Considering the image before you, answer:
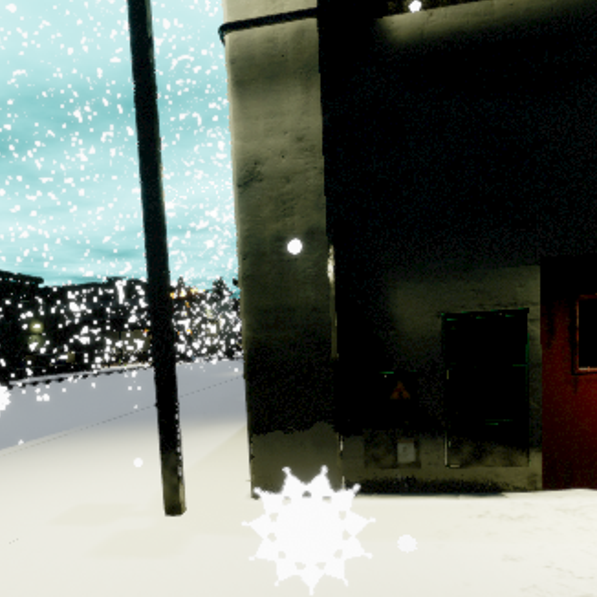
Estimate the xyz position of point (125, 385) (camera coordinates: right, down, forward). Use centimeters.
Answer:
(-995, 506, 3220)

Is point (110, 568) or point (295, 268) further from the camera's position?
point (295, 268)

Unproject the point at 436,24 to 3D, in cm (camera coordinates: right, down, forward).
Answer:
(129, -259, 646)

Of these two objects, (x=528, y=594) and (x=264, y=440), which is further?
(x=264, y=440)

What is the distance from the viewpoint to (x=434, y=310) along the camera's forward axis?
6253 mm

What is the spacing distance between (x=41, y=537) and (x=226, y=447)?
4607 millimetres

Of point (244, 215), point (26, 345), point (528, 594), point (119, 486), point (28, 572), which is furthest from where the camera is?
point (26, 345)

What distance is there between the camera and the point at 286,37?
639 centimetres

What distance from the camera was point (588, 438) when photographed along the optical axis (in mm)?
6120

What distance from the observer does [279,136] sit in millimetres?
6327

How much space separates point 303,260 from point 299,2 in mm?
2503

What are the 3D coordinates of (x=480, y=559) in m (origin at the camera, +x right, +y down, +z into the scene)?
(1.33, 1.94, 4.20)

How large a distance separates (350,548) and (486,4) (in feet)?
21.9

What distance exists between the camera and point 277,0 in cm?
643

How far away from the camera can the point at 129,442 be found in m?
10.4

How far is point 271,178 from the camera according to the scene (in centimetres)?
631

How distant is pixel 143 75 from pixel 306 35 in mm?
1683

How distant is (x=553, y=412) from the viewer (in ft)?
20.3

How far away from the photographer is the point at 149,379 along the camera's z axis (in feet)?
120

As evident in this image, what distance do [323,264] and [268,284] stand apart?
0.60 meters

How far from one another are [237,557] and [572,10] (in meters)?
5.89

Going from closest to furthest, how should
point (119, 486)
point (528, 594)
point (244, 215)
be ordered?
point (528, 594) < point (244, 215) < point (119, 486)
